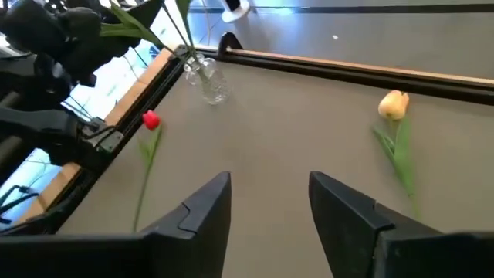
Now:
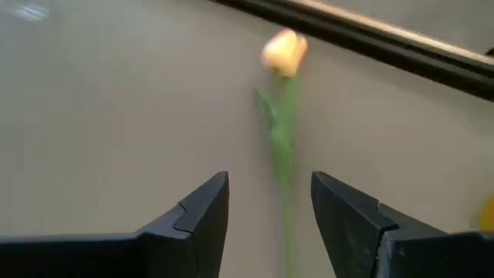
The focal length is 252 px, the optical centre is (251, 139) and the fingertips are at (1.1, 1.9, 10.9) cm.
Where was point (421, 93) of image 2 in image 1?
out of view
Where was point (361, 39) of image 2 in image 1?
[457, 90]
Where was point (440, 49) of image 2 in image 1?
out of view
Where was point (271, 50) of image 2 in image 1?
[383, 102]
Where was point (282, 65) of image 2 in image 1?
[392, 111]
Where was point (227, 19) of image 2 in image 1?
[348, 90]
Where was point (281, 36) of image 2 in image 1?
[389, 94]
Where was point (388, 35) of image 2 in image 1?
[482, 84]
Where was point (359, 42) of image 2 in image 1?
[456, 92]
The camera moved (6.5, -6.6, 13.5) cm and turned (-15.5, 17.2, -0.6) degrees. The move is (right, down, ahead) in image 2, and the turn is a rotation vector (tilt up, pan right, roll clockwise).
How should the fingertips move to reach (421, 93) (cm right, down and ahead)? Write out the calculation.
Same point in image 1: out of view, so can't triangulate
Depth by eye ≈ 22.9 cm
Right of the camera ≈ 15.6 cm
Down from the camera ≈ -4.3 cm
Offset = (right, down, depth) - fingertips = (15.6, -4.3, 22.9) - (1.1, 1.9, 10.9) = (14.5, -6.2, 12.0) cm
Would closing now pinch that exact spot? no
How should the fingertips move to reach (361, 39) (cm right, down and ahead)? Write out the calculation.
Same point in image 1: (457, 90)
Lens distortion: small
Corrected for the turn = (457, 90) rotated by (15.5, -17.2, 0.6) degrees = (365, 31)
Shift in y = 31 - 39 = -8 px, too small to triangulate
Depth by eye ≈ 24.2 cm
Right of the camera ≈ 10.7 cm
Down from the camera ≈ -9.7 cm
Offset = (right, down, depth) - fingertips = (10.7, -9.7, 24.2) - (1.1, 1.9, 10.9) = (9.6, -11.6, 13.3) cm
Would closing now pinch that exact spot? no
